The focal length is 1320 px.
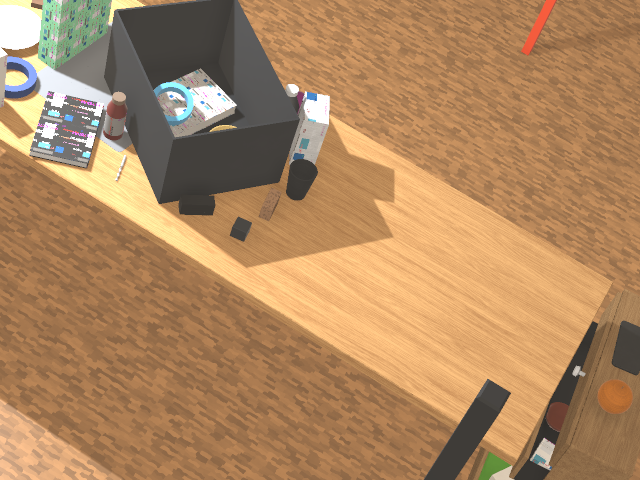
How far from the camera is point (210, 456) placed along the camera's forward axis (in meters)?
3.544

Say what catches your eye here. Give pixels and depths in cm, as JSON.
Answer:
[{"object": "book", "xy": [67, 130], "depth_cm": 300.4}, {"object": "box", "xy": [310, 127], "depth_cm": 302.3}]

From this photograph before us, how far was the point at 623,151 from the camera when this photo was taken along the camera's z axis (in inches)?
184.05

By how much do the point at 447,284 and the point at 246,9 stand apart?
1.963 m

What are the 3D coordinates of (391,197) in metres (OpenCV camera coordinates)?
(0.171, -0.101, 3.140)

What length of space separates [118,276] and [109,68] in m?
0.894

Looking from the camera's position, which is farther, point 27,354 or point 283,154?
point 27,354

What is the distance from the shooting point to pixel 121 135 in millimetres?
3045

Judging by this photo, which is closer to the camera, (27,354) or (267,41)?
(27,354)

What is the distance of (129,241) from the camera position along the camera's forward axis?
3.918 metres

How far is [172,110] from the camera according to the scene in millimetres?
3100

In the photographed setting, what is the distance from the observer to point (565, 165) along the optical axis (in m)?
4.561

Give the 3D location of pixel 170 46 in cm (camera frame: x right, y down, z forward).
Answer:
(-35.9, -46.4, 315.6)

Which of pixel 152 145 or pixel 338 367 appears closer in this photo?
pixel 152 145

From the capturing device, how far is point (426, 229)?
3.104m

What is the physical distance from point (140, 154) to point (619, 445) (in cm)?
131.6

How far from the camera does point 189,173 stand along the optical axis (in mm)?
2912

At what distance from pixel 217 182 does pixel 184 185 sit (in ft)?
0.271
